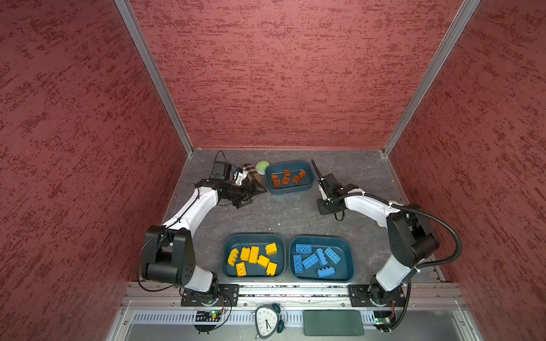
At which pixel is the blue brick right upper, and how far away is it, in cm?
(322, 258), 81.6 cm
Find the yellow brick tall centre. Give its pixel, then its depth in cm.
(255, 250), 85.3 cm
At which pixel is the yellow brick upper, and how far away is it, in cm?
(240, 267), 80.5 cm
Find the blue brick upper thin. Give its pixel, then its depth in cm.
(304, 248), 84.9 cm
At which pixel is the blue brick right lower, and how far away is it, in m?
(329, 251), 0.852 m
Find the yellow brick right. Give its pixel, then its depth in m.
(271, 249), 0.841 m
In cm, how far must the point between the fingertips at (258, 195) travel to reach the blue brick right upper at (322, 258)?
35.6
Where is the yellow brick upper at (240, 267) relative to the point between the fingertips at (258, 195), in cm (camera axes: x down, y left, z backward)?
27.4, 6.5, 5.3
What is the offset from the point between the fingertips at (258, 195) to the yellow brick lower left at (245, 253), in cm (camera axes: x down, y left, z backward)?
22.8, 4.9, 3.3
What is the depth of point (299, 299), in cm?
74.8
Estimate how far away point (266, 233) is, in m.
0.912
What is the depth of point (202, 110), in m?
1.077
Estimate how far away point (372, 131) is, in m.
1.190
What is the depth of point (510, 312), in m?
0.601
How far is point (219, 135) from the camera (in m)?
1.212
